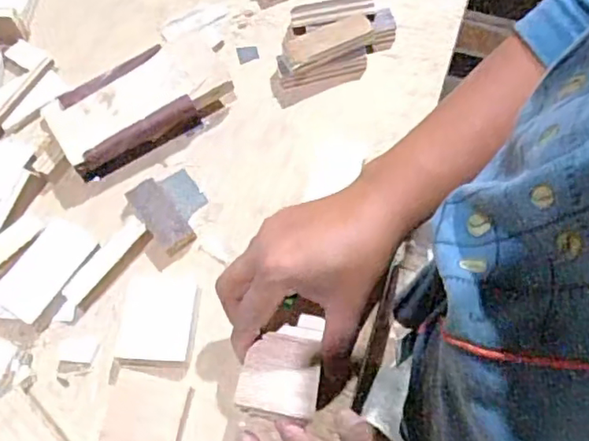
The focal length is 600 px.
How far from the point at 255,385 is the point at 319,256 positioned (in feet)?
0.322

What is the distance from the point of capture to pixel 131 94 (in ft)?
1.647

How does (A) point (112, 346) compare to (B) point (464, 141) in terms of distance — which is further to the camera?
(A) point (112, 346)

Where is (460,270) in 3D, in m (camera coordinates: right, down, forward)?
(0.080, 0.024, 0.287)

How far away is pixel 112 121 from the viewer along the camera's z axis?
494 mm

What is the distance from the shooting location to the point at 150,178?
490 mm

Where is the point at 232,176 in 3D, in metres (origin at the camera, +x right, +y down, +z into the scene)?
(-0.052, -0.037, 0.499)

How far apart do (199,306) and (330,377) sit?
0.369ft

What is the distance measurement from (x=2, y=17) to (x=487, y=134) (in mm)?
475

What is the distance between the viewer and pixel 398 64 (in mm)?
540

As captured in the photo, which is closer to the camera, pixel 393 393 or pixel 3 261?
pixel 3 261

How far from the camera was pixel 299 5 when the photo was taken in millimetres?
585

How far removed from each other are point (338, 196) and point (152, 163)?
0.197m

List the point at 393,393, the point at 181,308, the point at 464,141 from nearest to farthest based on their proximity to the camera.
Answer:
the point at 464,141, the point at 181,308, the point at 393,393

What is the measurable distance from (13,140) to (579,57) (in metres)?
0.462

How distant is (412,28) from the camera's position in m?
0.560

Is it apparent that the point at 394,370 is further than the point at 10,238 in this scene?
Yes

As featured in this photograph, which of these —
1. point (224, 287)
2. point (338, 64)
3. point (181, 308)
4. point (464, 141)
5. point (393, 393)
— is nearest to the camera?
point (464, 141)

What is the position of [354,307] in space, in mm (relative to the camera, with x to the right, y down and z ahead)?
(39, 56, 385)

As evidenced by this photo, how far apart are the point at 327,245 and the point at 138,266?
17.5cm

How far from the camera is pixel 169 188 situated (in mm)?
490

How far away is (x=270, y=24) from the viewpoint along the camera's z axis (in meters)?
0.582

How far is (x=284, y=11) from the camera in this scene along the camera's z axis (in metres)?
0.584
